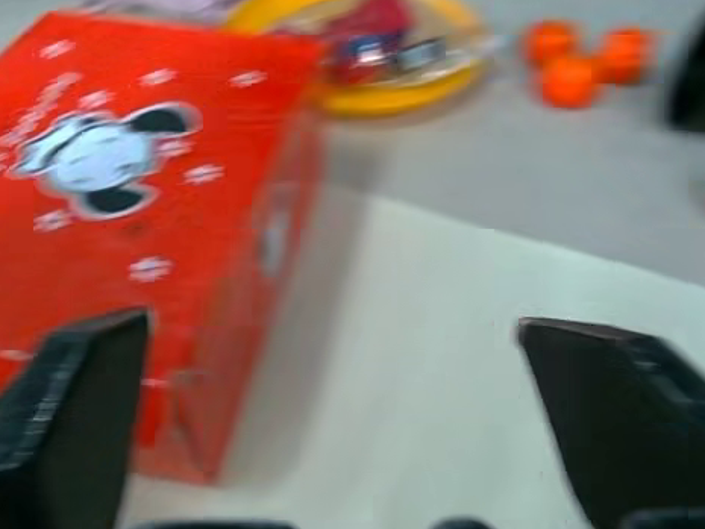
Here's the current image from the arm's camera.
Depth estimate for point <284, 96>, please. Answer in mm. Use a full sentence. The estimated depth of point <284, 96> from the camera is 255 mm.
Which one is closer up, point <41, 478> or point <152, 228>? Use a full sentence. Point <41, 478> and point <152, 228> differ in depth, and the closer of them is point <41, 478>.
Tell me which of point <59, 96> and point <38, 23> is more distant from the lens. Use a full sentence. Between point <59, 96> and point <38, 23>, the greater distance from the camera belongs to point <38, 23>.
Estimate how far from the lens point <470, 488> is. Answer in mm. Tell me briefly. Point <470, 488> lies at roughly 214 mm from the camera.
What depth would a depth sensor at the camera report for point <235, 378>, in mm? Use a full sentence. From the look of it, point <235, 378> is 228 mm from the camera.
